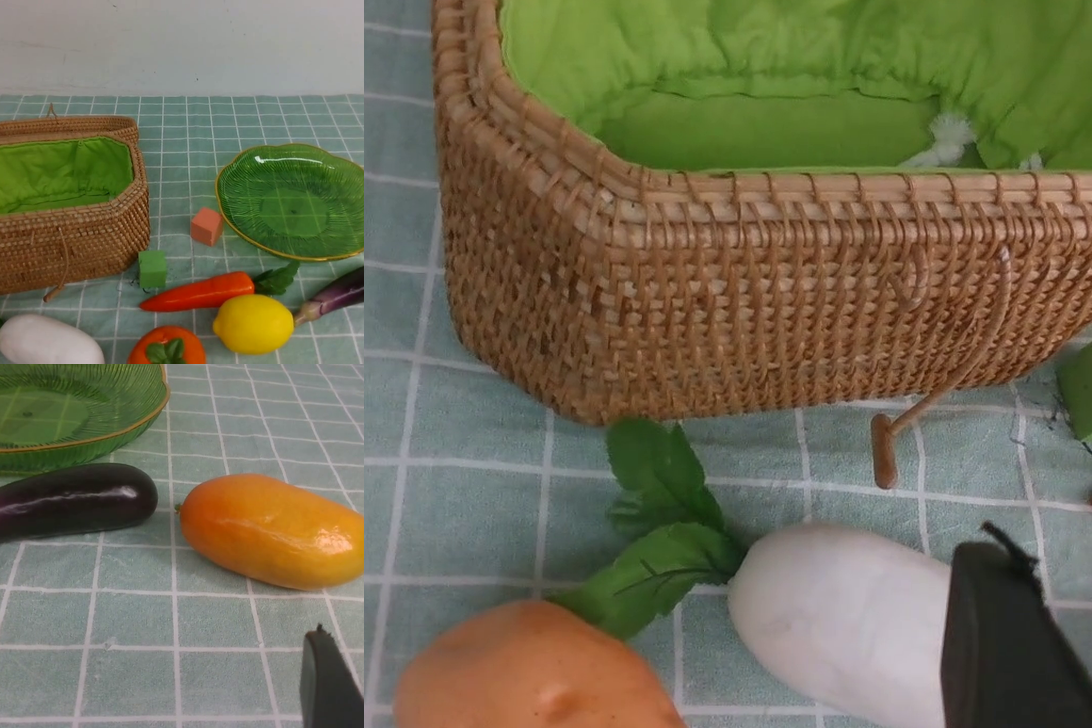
Q: distance camera point <765, 576>
I need it in millimeters. Roughly is fine.
A: 312 millimetres.
Q: distance camera the radish near <841, 624>
I need it in millimeters. Roughly is fine.
A: 299 millimetres.
Q: distance camera point <904, 178>
I need it in millimeters. Roughly is fine.
A: 278 millimetres.
Q: distance camera point <897, 132>
I need it in millimeters. Roughly is fine.
A: 444 millimetres.
Q: distance camera point <610, 127>
I need it in millimeters. Roughly is fine.
A: 403 millimetres.
Q: distance camera point <867, 71>
I need it in millimeters. Roughly is fine.
A: 438 millimetres.
Q: Distance between the radish near <841, 624> and point <904, 178> please
I need it in millimeters. Roughly is fine.
A: 137 millimetres.
